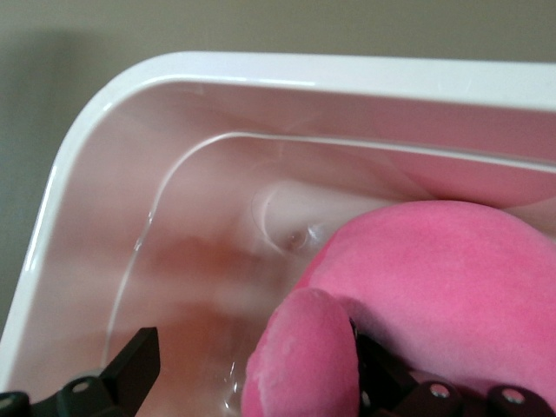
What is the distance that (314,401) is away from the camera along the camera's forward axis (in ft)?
0.323

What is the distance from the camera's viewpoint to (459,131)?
0.095 meters

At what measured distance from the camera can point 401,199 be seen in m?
0.196

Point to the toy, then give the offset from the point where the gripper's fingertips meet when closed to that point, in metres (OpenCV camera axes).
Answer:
(452, 278), offset (0.076, -0.034, -0.036)

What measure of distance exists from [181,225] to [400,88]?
14.4cm

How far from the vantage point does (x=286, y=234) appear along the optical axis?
239 millimetres

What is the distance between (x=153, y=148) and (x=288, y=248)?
12.1 centimetres

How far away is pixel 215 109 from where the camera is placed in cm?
13.0

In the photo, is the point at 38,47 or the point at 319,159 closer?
the point at 319,159

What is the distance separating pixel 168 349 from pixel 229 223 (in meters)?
0.088

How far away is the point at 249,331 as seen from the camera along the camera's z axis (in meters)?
0.240

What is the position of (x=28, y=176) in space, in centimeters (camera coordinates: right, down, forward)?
(-27.3, -3.6, 36.1)

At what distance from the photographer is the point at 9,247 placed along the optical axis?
1.171 ft

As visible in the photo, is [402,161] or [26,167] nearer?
[402,161]

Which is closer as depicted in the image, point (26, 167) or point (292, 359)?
point (292, 359)

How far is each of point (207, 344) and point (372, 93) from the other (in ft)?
0.669

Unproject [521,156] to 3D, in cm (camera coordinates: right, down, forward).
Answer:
(7.2, -1.6, 10.0)

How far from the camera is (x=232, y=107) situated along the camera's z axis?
0.411ft
